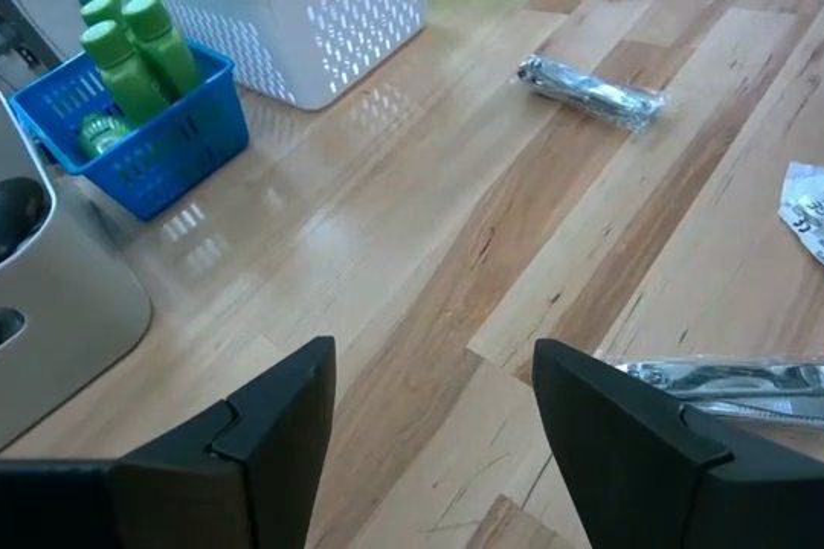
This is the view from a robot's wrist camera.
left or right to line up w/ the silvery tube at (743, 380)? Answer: right
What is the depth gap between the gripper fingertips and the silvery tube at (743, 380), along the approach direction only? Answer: 5.1 cm
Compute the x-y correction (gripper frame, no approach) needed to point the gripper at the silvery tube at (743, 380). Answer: right 11.4 cm and down 3.6 cm
